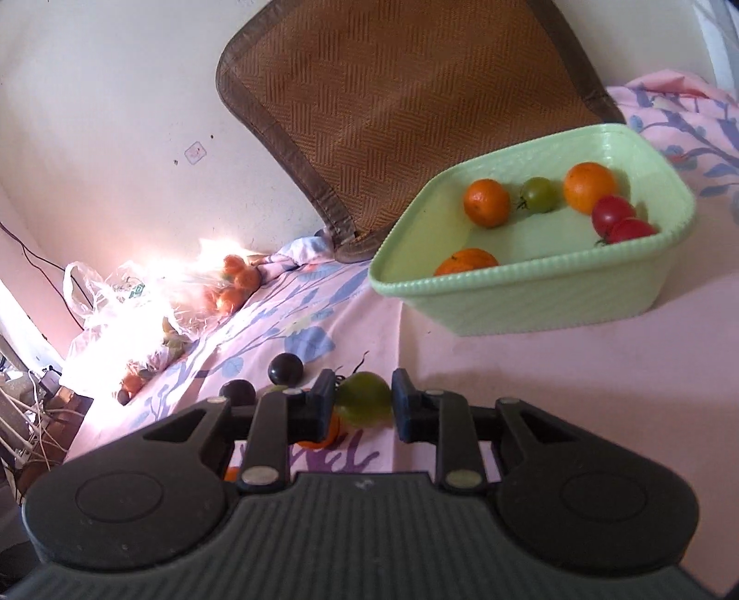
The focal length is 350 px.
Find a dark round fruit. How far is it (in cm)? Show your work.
Pixel: (286, 367)
Edge pixels: (268, 366), (303, 372)
Apparent span = √((303 − 268)² + (372 − 366)²) = 36 px
True span ≈ 2.5 cm
Depth = focal length × true span ÷ apparent span = 350 × 2.5 ÷ 36 = 24.3 cm
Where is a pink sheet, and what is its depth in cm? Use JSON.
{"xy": [642, 399], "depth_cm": 9.7}
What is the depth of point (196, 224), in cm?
48.3
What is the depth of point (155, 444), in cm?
6.1
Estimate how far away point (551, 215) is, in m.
0.222
